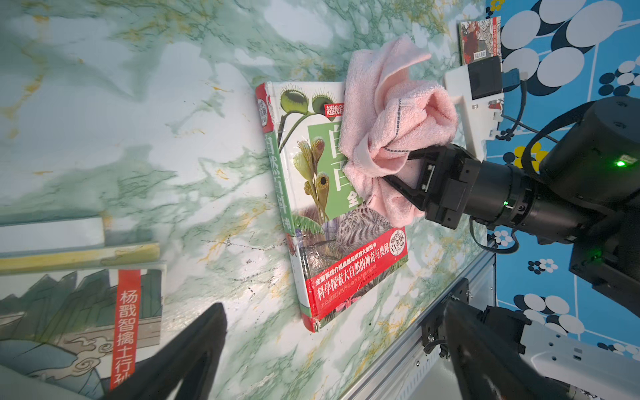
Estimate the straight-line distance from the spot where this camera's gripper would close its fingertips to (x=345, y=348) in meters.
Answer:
0.281

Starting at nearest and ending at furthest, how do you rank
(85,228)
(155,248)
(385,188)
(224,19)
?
(85,228), (155,248), (224,19), (385,188)

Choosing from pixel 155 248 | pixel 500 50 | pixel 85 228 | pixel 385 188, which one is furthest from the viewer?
pixel 500 50

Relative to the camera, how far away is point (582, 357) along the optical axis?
0.356m

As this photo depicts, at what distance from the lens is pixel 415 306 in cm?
43.2

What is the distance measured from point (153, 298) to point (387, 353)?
1.220ft

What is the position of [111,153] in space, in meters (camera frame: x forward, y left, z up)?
(0.160, 0.157, 0.023)

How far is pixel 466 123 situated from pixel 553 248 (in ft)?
2.002

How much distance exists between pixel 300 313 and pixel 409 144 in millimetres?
220

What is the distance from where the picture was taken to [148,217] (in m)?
0.175

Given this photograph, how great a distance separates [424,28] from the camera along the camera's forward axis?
0.393 metres

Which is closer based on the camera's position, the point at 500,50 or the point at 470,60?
the point at 470,60

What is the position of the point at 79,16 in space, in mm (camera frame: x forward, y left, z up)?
(147, 166, 105)

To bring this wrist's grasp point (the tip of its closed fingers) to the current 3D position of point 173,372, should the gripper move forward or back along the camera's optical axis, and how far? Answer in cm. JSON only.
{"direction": "back", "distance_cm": 2.9}

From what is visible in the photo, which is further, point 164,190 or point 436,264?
point 436,264

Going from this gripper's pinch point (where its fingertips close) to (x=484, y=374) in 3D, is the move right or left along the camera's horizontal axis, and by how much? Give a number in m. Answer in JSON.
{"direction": "right", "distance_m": 0.049}

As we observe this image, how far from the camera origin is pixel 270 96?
209 millimetres

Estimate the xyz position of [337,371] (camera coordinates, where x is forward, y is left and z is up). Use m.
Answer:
(0.315, -0.010, -0.242)

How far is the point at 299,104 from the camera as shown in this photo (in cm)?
22.9

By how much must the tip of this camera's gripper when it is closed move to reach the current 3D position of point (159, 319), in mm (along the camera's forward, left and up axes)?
(68, 126, -39)

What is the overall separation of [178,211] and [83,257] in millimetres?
58

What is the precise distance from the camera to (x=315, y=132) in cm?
24.3

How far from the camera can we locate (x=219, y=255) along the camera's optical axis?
0.686 feet

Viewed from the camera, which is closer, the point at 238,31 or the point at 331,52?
the point at 238,31

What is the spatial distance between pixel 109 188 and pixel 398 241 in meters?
0.326

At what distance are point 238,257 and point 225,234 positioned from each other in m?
0.027

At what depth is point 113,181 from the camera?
162 mm
